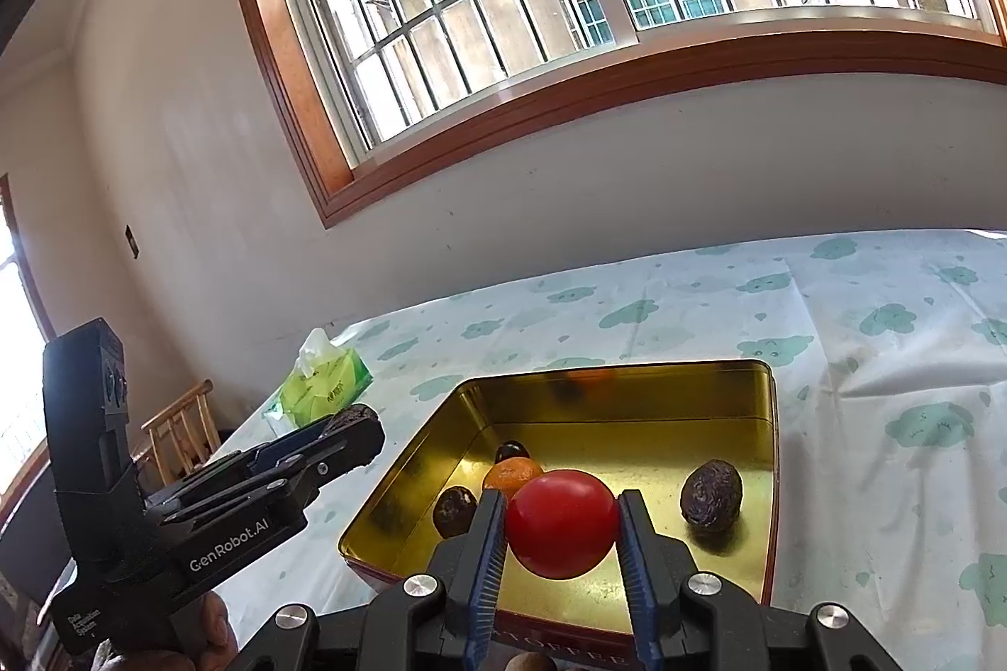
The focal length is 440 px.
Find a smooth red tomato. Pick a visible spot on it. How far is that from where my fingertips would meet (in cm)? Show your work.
Where the fingertips would meet: pixel (563, 511), depth ~ 12.9 cm
Smooth red tomato: pixel (564, 515), depth ~ 10.6 cm
Ahead = object depth - fingertip depth = 10.6 - 12.9 = -2.3 cm
Right of the fingertips ~ 0.0 cm
Down from the fingertips ~ -0.6 cm
Total distance = sqrt(ahead**2 + right**2 + down**2) = sqrt((-2.3)**2 + 0.0**2 + (-0.6)**2) = 2.4 cm
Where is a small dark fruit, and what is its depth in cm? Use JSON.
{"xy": [513, 447], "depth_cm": 30.0}
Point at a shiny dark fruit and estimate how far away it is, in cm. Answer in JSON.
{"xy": [710, 496], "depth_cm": 20.9}
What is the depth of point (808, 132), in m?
0.468
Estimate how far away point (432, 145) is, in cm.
68.5
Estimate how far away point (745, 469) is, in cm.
24.5
